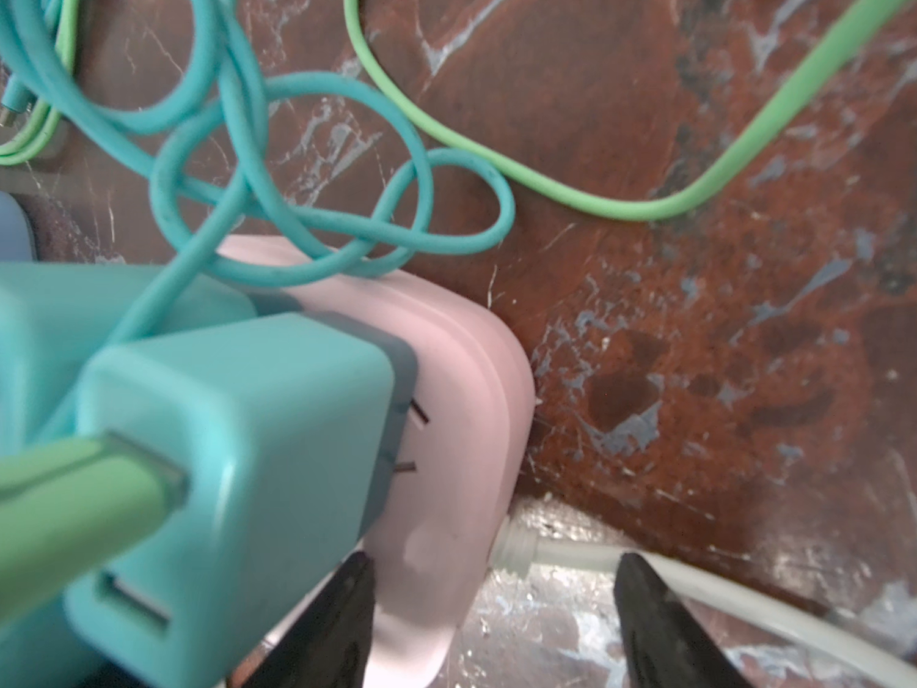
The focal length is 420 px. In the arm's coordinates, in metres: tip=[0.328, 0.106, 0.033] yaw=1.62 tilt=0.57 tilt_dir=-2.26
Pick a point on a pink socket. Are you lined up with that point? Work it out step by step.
Pink socket: pixel (463, 379)
Where the gripper would land: (484, 571)
Error right in the picture: about -0.001 m
Error up in the picture: about 0.043 m
Picture right, in the arm's axes = (cos(yaw), sin(yaw)) = (cos(1.62), sin(1.62)) = (-0.049, 0.999)
Picture up, in the arm's axes = (-sin(yaw), cos(yaw)) = (-0.999, -0.049)
Move = error right * picture right + error up * picture up = -0.001 * (-0.049, 0.999) + 0.043 * (-0.999, -0.049) = (-0.043, -0.003) m
New position = tip + move = (0.328, 0.106) + (-0.043, -0.003) = (0.285, 0.103) m
Length of the move = sqrt((-0.043)^2 + (-0.003)^2) = 0.043 m
Lined up (within 0.02 m)? 0.043 >= 0.02, so no
